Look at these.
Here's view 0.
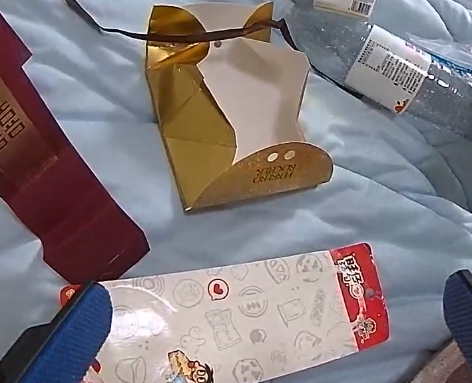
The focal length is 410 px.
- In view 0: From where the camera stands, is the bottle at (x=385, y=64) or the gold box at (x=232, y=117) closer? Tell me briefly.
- The gold box, it seems.
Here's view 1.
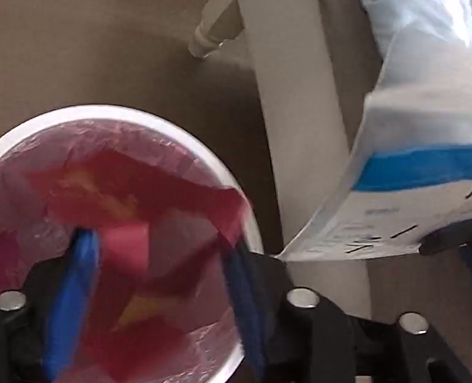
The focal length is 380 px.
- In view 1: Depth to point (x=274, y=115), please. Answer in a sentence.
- I'd estimate 49.4 centimeters.
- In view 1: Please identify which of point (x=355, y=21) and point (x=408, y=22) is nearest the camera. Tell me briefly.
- Should be point (x=408, y=22).
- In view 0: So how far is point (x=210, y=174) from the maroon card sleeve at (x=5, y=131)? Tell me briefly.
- Approximately 11.2 centimeters.
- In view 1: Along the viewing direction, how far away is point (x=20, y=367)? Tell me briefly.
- About 6.1 centimeters from the camera.
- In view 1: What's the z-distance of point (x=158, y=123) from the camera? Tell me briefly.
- Estimated at 31.4 centimeters.
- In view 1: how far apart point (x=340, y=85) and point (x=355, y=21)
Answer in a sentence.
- It's about 6.9 centimeters.
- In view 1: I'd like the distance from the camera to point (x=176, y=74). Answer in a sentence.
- It's roughly 70.4 centimeters from the lens.
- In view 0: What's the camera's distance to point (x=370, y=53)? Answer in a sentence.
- The depth is 31.3 centimeters.
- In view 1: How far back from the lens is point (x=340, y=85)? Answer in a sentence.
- It's 37.3 centimeters away.
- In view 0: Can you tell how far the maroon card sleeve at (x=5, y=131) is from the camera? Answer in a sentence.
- Its depth is about 17.0 centimeters.
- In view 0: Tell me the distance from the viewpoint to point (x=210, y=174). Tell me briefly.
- Looks like 22.7 centimeters.
